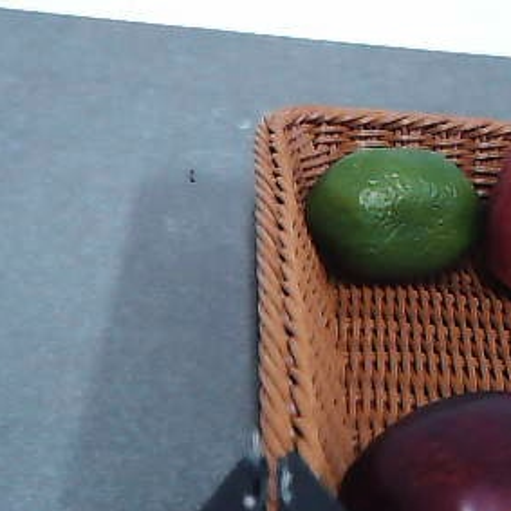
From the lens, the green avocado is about 34 centimetres away.
